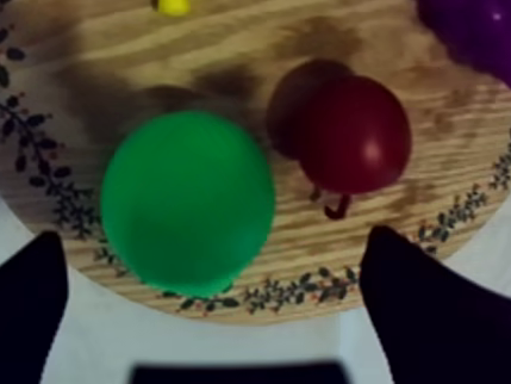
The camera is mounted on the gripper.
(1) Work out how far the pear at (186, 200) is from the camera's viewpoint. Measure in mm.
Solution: 157 mm
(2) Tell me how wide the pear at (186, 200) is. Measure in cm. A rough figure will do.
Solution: 7 cm
